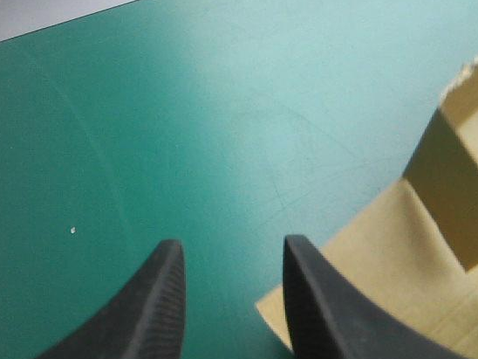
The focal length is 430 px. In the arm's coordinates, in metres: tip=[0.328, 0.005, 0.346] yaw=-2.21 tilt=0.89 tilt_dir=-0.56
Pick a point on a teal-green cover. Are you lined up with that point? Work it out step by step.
Teal-green cover: pixel (171, 98)
Going straight down, the gripper lands at: (264, 357)
Offset right in the image ≈ -0.090 m
Offset up in the image ≈ 0.275 m
Image right, in the arm's axes = (cos(yaw), sin(yaw)) = (cos(-2.21), sin(-2.21)) = (-0.597, -0.803)
Image up, in the arm's axes = (-sin(yaw), cos(yaw)) = (0.803, -0.597)
Move = offset right × image right + offset up × image up = -0.090 × (-0.597, -0.803) + 0.275 × (0.803, -0.597) = (0.275, -0.092) m
Target = tip + move = (0.328, 0.005) + (0.275, -0.092) = (0.603, -0.087) m
Length of the move = √(0.275² + (-0.092)²) = 0.290 m
Lined up (within 0.02 m)? 0.290 ≥ 0.02, so no
